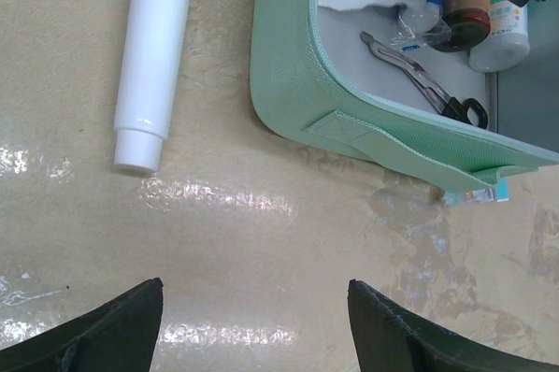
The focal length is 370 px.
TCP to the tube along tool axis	4.7in
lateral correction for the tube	Left 2.5in
